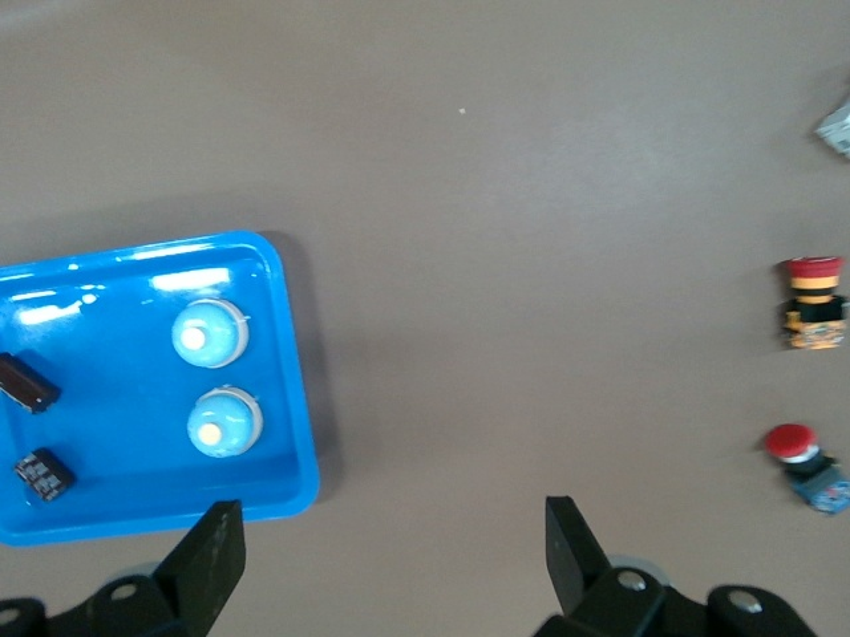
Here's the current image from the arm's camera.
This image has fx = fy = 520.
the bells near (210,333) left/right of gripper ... left
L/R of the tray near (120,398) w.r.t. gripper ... left
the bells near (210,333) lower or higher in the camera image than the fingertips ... higher
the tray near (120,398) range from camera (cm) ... 49.8
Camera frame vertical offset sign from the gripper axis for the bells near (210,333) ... up
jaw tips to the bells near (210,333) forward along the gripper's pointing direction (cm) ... 28.8
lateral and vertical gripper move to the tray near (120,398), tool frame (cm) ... left 28.7 / down 5.5
